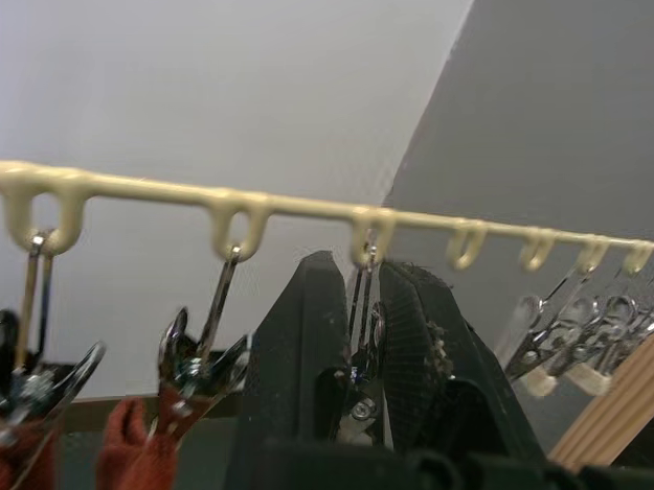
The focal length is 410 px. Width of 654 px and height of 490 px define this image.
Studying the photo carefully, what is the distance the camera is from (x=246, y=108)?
62.7cm

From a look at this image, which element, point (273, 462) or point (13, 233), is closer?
point (273, 462)

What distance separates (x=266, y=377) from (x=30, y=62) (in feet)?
1.936

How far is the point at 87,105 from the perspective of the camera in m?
0.531

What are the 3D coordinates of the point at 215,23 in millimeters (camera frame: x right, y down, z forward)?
(-149, -295, 545)

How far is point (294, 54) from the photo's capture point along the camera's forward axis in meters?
0.615

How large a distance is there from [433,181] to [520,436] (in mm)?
767

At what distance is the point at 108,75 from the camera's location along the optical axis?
52.6cm

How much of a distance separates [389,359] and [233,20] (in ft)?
1.953

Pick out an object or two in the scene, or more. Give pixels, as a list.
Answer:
- metal clip (364, 356)

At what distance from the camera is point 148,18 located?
0.513 meters

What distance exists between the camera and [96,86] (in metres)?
0.525

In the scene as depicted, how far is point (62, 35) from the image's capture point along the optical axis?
1.588ft

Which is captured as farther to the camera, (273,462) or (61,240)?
(61,240)

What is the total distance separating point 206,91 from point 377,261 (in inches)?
22.09

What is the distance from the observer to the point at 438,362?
0.066 metres

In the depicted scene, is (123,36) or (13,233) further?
(123,36)

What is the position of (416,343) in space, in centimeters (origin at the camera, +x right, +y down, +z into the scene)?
(1.5, 1.7, 7.1)
